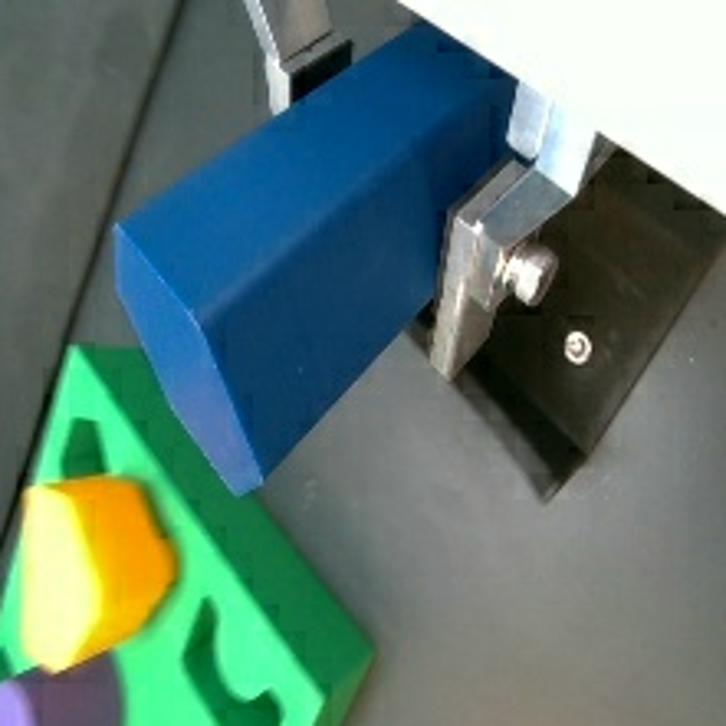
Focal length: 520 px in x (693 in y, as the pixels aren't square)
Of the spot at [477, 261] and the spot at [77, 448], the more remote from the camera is the spot at [77, 448].
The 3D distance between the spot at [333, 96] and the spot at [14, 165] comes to thirty-three centimetres.
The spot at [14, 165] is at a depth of thirty-five centimetres.
